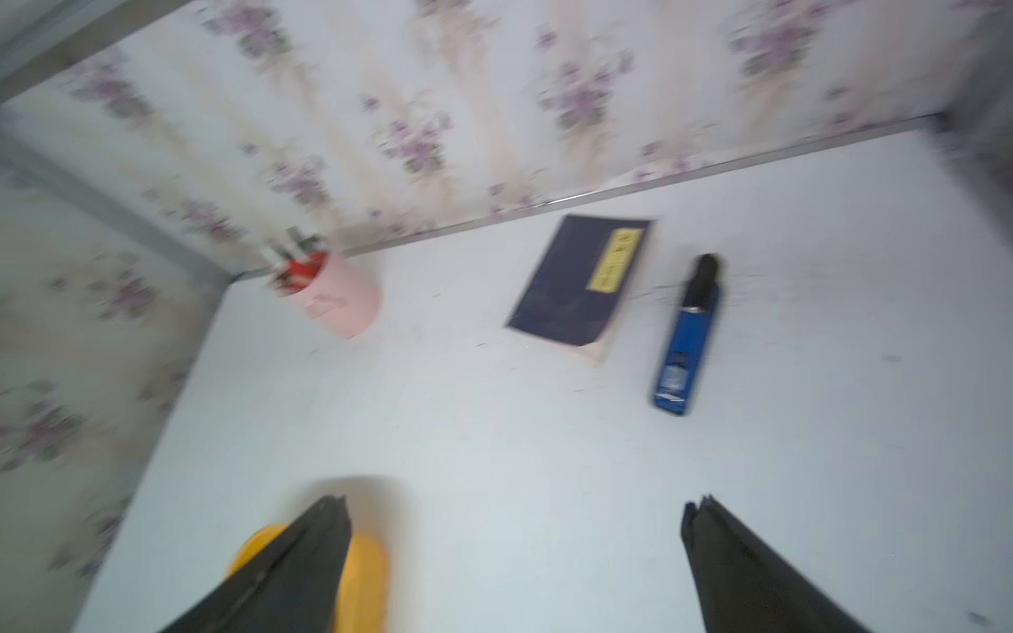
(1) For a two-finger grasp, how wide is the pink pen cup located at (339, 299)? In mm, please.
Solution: roughly 107 millimetres
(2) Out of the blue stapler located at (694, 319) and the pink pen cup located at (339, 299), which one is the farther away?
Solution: the pink pen cup
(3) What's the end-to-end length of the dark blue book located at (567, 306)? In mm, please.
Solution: roughly 176 millimetres
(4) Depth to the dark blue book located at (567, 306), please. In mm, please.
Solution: roughly 437 millimetres
